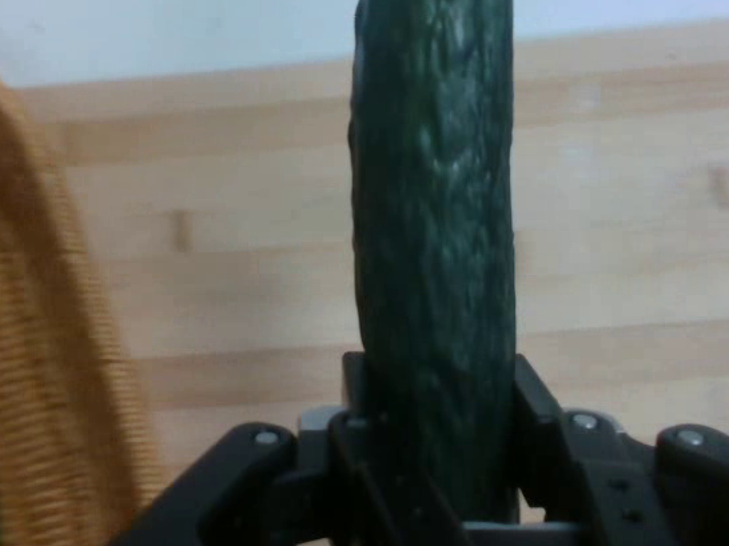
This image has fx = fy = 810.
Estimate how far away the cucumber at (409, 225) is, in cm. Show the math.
Real size: about 2.9 cm
Edge pixels: (354, 226), (511, 224)
Size in pixels = sqrt((511 - 354)^2 + (226 - 224)^2) = 157 px
Depth = focal length * real size / size in pixels = 810 * 2.9 / 157 = 15.0 cm
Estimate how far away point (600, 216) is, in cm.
37.4
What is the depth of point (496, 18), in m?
0.147
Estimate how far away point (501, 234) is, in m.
0.149
